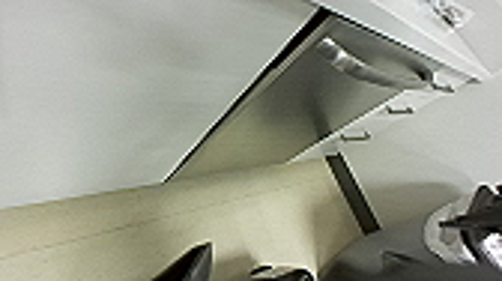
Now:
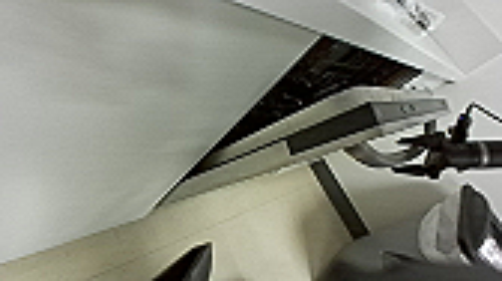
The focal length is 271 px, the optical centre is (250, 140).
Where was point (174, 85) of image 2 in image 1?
[190, 42]
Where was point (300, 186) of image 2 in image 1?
[315, 178]
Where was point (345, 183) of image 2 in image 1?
[359, 179]
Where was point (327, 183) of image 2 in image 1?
[342, 177]
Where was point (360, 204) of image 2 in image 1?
[374, 203]
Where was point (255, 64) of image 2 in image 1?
[259, 30]
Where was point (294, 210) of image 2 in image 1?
[306, 199]
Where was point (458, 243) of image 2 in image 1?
[461, 235]
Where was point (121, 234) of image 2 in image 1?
[142, 196]
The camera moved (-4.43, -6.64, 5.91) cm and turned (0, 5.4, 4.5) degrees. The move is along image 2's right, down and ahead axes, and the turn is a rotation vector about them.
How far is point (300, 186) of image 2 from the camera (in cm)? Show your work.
In image 1: (315, 178)
Lens distortion: small
Corrected for the turn = (315, 178) rotated by (0, -5.4, -4.5) degrees = (291, 173)
Parallax in y = 173 − 186 = -13 px
Pixels from centre = 173 − 140 = 33 px
Depth = (focal length × move down − pixels from centre × move ahead) ÷ parallax = (271 × (-6.64) − 33 × 5.91) ÷ (-13) = (-1799.44 − 195.03) ÷ (-13) = -1994.47 ÷ (-13) = 153.4 cm
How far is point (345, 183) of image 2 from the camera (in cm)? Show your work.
In image 1: (359, 179)
Lens distortion: small
Corrected for the turn = (359, 179) rotated by (0, -5.4, -4.5) degrees = (333, 170)
Parallax in y = 170 − 183 = -13 px
Pixels from centre = 170 − 140 = 30 px
Depth = (focal length × move down − pixels from centre × move ahead) ÷ parallax = (271 × (-6.64) − 30 × 5.91) ÷ (-13) = (-1799.44 − 177.3) ÷ (-13) = -1976.74 ÷ (-13) = 152.1 cm
